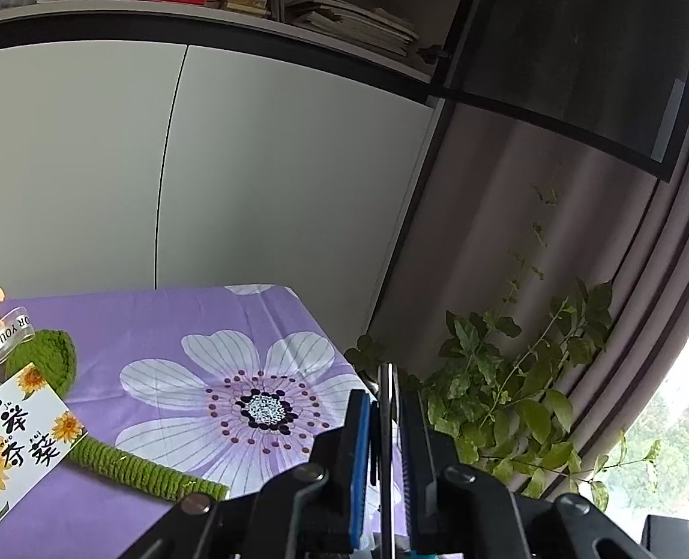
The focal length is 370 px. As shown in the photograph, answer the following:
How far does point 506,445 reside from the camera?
1.806 feet

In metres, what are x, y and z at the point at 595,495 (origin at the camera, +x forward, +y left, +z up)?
(0.433, -0.416, -0.362)

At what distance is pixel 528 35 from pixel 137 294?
77.7 cm

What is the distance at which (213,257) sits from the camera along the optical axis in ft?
2.146

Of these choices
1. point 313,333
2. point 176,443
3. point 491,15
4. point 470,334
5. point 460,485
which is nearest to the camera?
point 460,485

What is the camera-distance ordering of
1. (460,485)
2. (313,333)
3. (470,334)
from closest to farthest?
(460,485)
(313,333)
(470,334)

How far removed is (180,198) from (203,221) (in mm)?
63

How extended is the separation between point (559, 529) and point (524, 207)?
27.09 inches

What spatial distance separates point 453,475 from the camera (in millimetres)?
75

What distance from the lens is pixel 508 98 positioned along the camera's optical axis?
1.916 ft

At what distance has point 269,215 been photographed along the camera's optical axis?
0.672m

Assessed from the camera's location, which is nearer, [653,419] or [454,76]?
[653,419]

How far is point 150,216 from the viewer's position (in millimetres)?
552

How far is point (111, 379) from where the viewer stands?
272 millimetres

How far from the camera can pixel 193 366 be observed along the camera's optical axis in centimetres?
32.1

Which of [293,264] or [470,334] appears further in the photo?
[293,264]

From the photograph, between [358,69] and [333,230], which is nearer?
[358,69]

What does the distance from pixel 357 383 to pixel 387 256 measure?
555 millimetres

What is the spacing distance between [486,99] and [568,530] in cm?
72.1

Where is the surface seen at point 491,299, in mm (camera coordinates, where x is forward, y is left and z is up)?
(712, -301, -39)

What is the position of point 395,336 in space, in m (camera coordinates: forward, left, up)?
(0.959, -0.135, -0.149)

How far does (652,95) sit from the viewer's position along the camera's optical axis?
0.369 metres

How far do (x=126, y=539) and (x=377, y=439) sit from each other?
0.195 m
